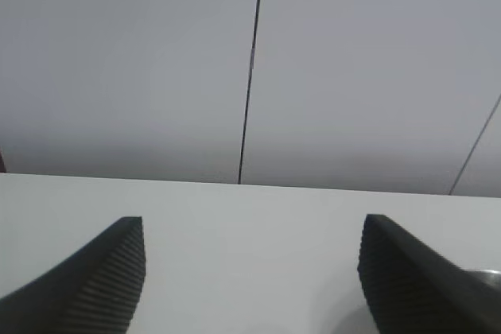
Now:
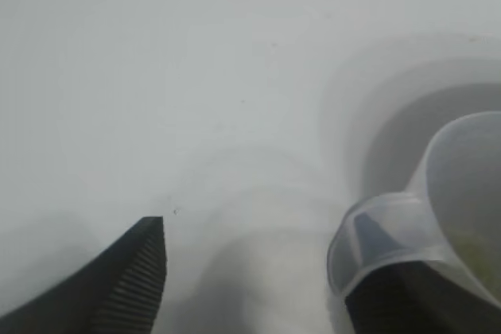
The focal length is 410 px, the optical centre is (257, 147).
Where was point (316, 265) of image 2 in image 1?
out of view
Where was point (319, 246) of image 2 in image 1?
out of view
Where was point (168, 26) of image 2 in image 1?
[247, 234]
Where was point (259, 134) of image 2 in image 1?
[285, 309]
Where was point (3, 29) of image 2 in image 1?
[168, 229]
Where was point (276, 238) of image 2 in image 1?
out of view
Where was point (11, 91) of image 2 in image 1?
[172, 268]
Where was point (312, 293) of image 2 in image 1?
out of view
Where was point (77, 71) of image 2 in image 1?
[202, 259]
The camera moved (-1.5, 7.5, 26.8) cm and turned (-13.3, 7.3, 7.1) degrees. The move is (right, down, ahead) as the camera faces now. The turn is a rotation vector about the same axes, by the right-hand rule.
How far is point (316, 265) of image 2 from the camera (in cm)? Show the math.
Same point in image 1: out of view, so can't triangulate
Depth: about 17.6 cm
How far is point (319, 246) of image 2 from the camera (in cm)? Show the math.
Same point in image 1: out of view, so can't triangulate
Depth: about 18.2 cm
